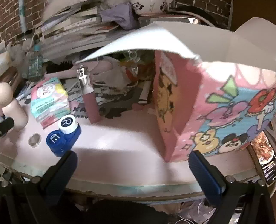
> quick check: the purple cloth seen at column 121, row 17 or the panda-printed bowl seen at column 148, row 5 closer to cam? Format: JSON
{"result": "panda-printed bowl"}
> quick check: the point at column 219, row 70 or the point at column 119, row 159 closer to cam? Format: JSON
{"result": "point at column 219, row 70"}
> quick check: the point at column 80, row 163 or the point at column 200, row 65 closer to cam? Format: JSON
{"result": "point at column 200, row 65"}
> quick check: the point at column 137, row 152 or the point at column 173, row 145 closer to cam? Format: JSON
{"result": "point at column 173, row 145"}
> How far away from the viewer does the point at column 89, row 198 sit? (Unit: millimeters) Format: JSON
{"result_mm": 131}
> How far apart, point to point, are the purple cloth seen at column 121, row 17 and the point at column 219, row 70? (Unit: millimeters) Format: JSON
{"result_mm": 364}
